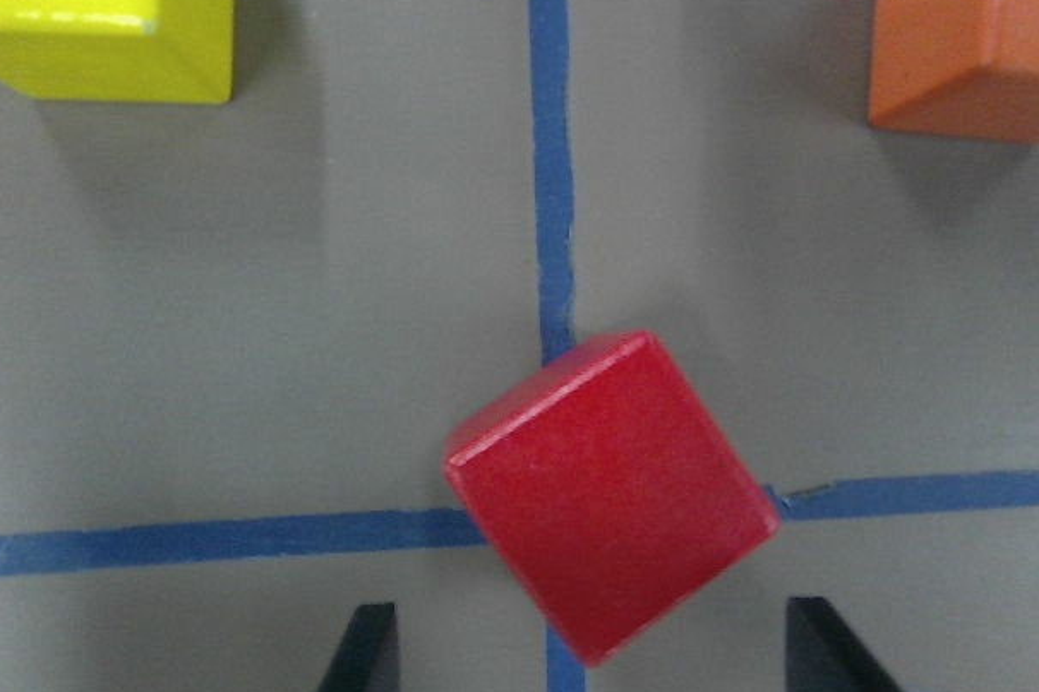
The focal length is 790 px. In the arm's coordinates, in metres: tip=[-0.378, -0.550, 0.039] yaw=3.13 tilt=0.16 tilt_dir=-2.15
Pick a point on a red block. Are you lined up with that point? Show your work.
Red block: pixel (611, 492)
Where the gripper would land: (587, 632)
Offset right in the picture ~ 0.005 m
Offset up in the picture ~ 0.029 m
Picture right, in the arm's axes = (cos(yaw), sin(yaw)) = (cos(3.13), sin(3.13)) = (-1.000, 0.012)
Picture up, in the arm's axes = (-sin(yaw), cos(yaw)) = (-0.012, -1.000)
Move = offset right * picture right + offset up * picture up = 0.005 * (-1.000, 0.012) + 0.029 * (-0.012, -1.000) = (-0.005, -0.029) m
Target = tip + move = (-0.378, -0.550) + (-0.005, -0.029) = (-0.383, -0.579) m
Distance to move = sqrt((-0.005)**2 + (-0.029)**2) = 0.029 m
Lined up (within 0.02 m)? 0.029 >= 0.02, so no
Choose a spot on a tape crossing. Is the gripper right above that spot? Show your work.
Tape crossing: pixel (439, 528)
Where the gripper would land: (587, 632)
Offset right in the picture ~ -0.030 m
Offset up in the picture ~ 0.014 m
Picture right, in the arm's axes = (cos(yaw), sin(yaw)) = (cos(3.13), sin(3.13)) = (-1.000, 0.012)
Picture up, in the arm's axes = (-sin(yaw), cos(yaw)) = (-0.012, -1.000)
Move = offset right * picture right + offset up * picture up = -0.030 * (-1.000, 0.012) + 0.014 * (-0.012, -1.000) = (0.030, -0.014) m
Target = tip + move = (-0.378, -0.550) + (0.030, -0.014) = (-0.348, -0.564) m
Distance to move = sqrt(0.030**2 + (-0.014)**2) = 0.033 m
Lined up (within 0.02 m)? 0.033 >= 0.02, so no
